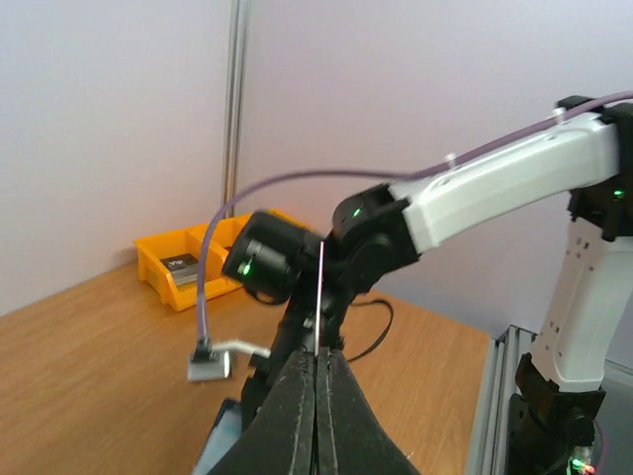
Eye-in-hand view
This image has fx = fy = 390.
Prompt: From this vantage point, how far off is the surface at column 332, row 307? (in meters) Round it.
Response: 0.35 m

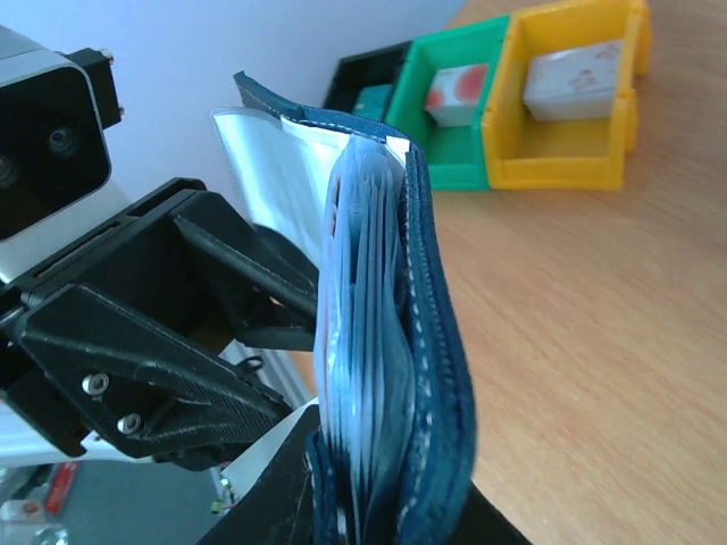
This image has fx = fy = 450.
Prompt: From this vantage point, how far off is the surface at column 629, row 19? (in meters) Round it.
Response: 0.38 m

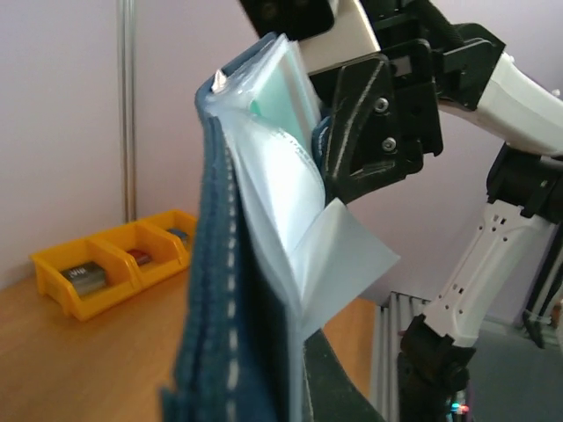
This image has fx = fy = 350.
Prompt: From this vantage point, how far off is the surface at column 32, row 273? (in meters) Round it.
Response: 0.71 m

